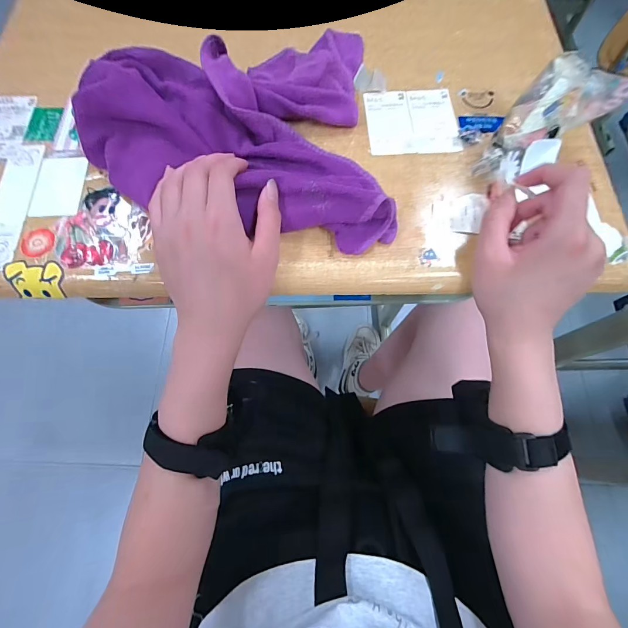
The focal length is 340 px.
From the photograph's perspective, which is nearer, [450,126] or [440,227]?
[440,227]

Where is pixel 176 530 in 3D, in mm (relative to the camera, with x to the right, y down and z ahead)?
(-102, 161, 256)

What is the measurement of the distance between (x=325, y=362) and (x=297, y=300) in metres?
0.613

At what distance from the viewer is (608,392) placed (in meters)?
1.003

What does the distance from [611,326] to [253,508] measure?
0.562 metres

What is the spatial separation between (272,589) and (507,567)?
7.58 inches

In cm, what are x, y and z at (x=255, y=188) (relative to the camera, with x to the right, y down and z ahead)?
(-4.3, -9.3, 25.5)

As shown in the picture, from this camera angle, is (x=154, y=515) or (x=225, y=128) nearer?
(x=154, y=515)

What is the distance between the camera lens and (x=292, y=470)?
0.381 metres

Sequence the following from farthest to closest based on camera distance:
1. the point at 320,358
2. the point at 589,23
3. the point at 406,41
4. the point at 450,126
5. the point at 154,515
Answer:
the point at 589,23 → the point at 320,358 → the point at 406,41 → the point at 450,126 → the point at 154,515

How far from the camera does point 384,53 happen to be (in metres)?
0.345

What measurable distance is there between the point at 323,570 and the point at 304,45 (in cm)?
48.9

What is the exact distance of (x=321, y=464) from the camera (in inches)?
15.06

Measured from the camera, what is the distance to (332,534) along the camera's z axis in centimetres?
31.6

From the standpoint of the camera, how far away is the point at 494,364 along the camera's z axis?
264mm

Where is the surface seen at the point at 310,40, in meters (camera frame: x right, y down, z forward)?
(-0.004, -0.274, 0.345)

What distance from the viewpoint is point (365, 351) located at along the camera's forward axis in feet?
2.935

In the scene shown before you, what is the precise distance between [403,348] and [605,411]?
81.2 cm

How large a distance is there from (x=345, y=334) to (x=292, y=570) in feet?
2.584

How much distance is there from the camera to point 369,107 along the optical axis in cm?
31.9

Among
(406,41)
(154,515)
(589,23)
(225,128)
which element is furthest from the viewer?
(589,23)

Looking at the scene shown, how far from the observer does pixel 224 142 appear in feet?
0.913

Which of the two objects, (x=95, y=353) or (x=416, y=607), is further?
(x=95, y=353)
